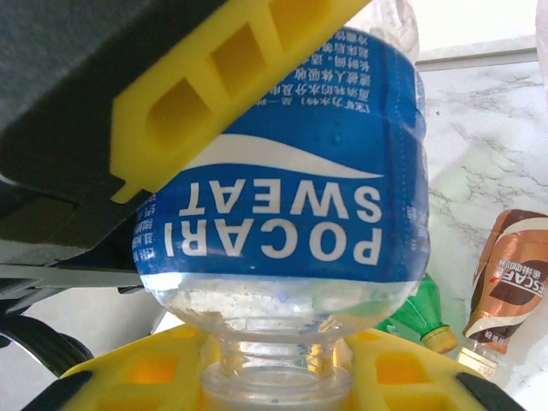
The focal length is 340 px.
What's the camera depth reading for the spot at pixel [86, 317] in inches?

That's 23.7 inches.

please estimate depth for the spot at pixel [256, 352]
Measure in inches.

Close to 2.4 inches.

Which is farther away in this picture, the spot at pixel [428, 288] or the spot at pixel [502, 57]?

The spot at pixel [502, 57] is further.

whats closer to the camera the spot at pixel [282, 220] or the spot at pixel [499, 235]

That's the spot at pixel [282, 220].

How far is the spot at pixel [256, 352] from the spot at pixel [428, 288] in inches?

Somewhere around 13.4 inches.

Based on this photo, what's the distance between the spot at pixel [282, 220] and the spot at pixel [510, 66] in inches?

~23.2 inches

What's the distance from my viewpoint to the spot at pixel [510, 66] in inches?

I'd say 19.0 inches.

